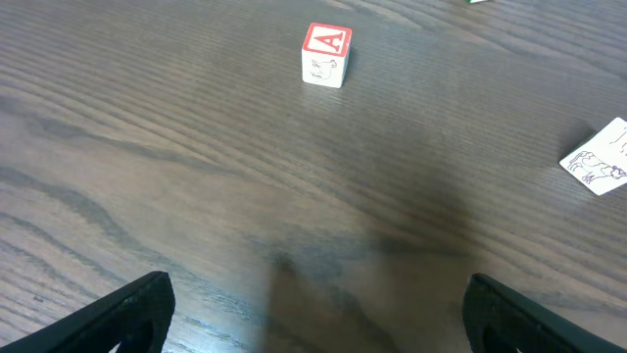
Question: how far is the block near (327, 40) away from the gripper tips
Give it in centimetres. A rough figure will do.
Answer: Around 18 cm.

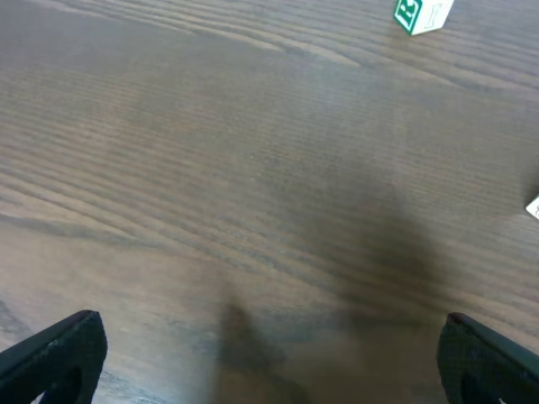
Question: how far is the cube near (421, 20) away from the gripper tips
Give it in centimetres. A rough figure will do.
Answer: Around 29 cm.

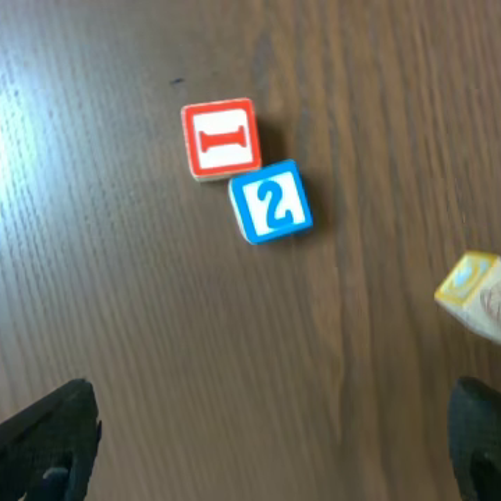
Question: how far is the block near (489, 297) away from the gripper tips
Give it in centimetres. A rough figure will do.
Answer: Around 15 cm.

